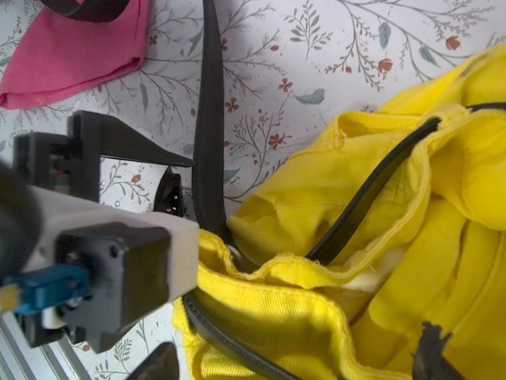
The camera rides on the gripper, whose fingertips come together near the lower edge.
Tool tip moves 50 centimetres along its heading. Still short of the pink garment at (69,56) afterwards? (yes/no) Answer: No
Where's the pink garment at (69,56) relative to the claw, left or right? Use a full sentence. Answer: For alignment with the pink garment at (69,56), the direction of travel is left.
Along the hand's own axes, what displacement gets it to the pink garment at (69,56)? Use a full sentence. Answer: In the end effector's own frame, reaching the pink garment at (69,56) takes a move of 26.5 centimetres left, 6.4 centimetres up and 30.8 centimetres forward.
